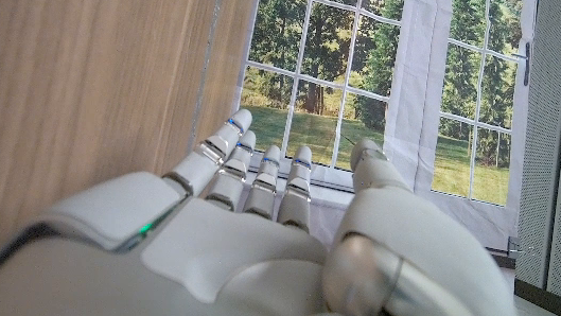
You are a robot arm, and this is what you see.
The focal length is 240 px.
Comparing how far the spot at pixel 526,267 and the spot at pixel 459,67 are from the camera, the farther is the spot at pixel 526,267.
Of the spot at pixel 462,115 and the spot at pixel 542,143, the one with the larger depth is the spot at pixel 542,143.
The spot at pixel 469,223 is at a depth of 633 millimetres.
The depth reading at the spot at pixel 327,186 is 590 millimetres.
